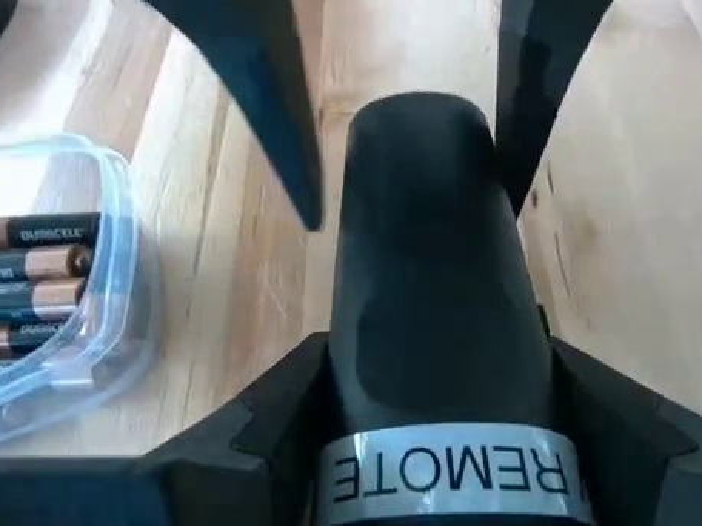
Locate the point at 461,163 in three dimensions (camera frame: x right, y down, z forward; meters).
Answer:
(0.026, -0.023, 0.114)

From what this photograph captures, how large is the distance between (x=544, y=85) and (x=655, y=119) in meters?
0.118

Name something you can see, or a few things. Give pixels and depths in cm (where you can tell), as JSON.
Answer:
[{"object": "clear tub", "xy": [120, 312]}, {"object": "remote", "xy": [442, 312], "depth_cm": 8.6}]

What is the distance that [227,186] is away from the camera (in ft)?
0.716

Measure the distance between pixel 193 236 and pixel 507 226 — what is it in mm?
140

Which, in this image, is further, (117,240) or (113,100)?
(113,100)

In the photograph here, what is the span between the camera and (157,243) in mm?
209

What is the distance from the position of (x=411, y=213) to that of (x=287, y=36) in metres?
0.062

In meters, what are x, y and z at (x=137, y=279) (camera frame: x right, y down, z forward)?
(-0.072, 0.006, 0.175)

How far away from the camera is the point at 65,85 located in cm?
27.8

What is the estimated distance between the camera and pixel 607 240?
173 mm

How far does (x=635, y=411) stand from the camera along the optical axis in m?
0.067

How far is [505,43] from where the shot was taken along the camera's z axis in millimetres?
120

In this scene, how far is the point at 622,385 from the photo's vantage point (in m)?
0.076

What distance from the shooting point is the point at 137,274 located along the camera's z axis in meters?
0.175

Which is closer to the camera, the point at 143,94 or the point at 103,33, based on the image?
the point at 143,94

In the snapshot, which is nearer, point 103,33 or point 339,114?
point 339,114
